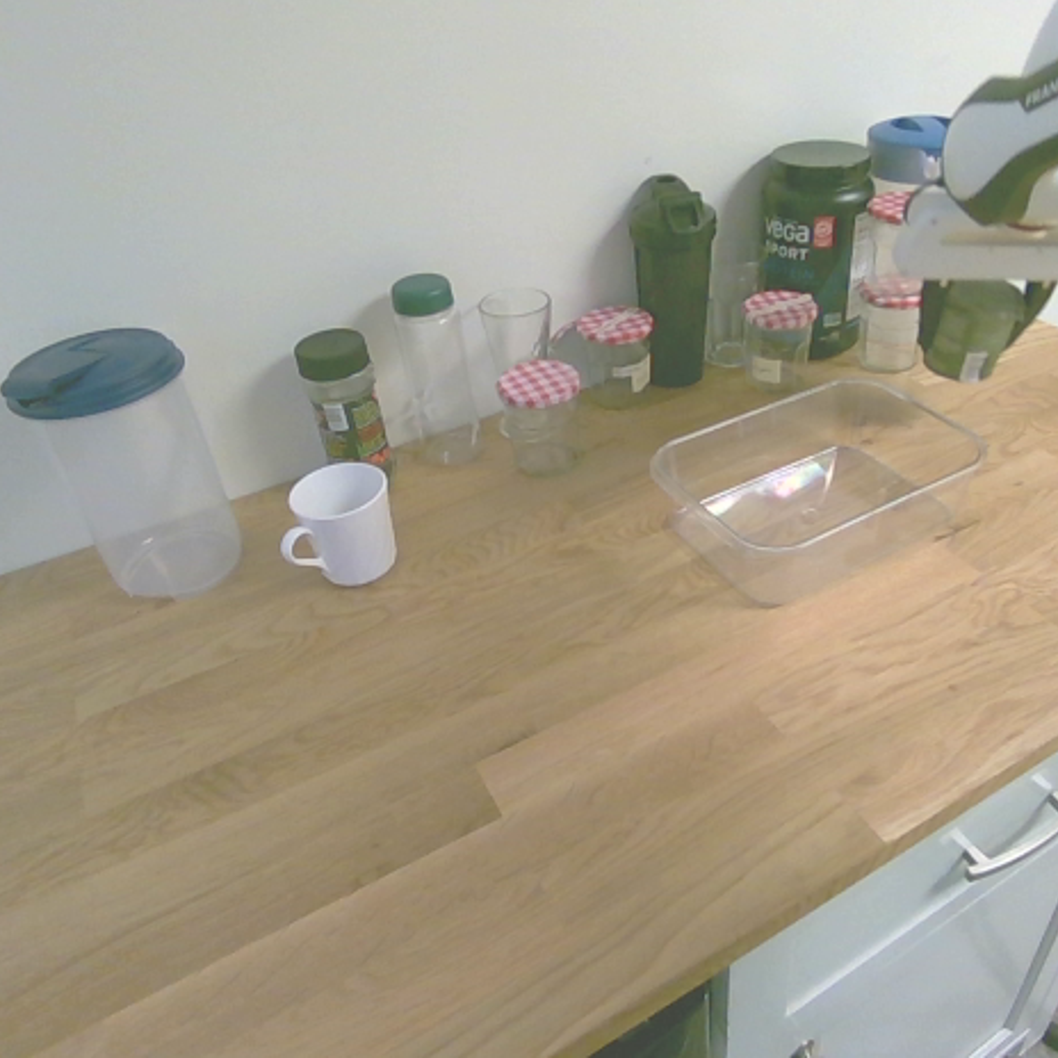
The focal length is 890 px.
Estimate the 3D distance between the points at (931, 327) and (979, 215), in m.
0.245
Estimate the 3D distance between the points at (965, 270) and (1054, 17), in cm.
21.5
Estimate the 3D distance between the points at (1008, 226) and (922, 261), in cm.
7.4
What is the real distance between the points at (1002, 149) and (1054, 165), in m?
0.037
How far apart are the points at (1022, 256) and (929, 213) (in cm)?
10.5
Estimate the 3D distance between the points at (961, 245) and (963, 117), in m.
0.188
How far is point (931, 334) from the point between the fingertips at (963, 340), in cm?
4.6
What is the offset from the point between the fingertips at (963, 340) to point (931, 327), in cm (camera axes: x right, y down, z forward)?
-4.3, -0.8, -2.9
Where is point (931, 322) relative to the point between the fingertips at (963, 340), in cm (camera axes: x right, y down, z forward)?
-4.4, -1.1, -3.4
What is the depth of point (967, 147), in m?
0.605
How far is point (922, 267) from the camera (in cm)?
80.1
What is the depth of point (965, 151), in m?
0.608
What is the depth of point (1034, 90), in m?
0.550
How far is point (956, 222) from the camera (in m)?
0.764
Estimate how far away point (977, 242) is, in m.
0.780
